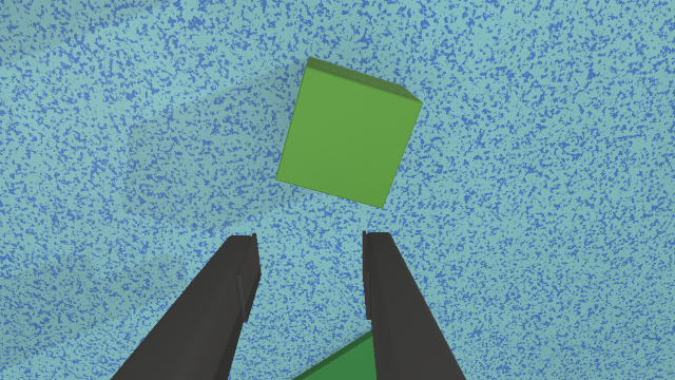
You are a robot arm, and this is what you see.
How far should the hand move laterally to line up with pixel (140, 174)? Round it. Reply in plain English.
Probably 6 cm left.
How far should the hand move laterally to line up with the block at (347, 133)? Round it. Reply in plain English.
Probably 1 cm right.
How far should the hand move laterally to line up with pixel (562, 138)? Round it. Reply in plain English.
Probably 9 cm right.
